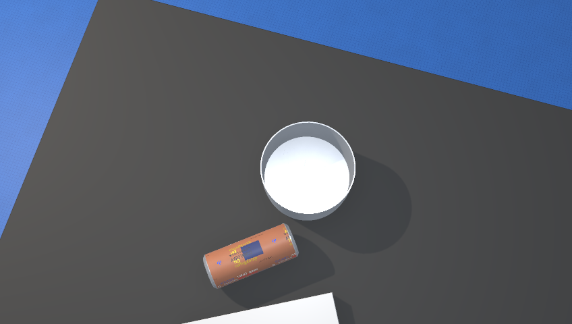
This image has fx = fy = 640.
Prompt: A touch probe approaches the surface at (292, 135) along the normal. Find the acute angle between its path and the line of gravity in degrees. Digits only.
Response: 87

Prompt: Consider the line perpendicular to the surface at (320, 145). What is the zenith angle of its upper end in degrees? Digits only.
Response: 0

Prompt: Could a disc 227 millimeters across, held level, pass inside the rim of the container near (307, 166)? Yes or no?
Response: no

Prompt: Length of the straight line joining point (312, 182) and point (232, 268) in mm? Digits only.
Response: 187

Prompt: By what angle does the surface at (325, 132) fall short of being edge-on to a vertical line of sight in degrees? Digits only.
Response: 1

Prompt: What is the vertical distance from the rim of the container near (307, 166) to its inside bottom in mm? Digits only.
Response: 63

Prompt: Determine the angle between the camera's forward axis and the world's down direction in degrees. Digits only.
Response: 15

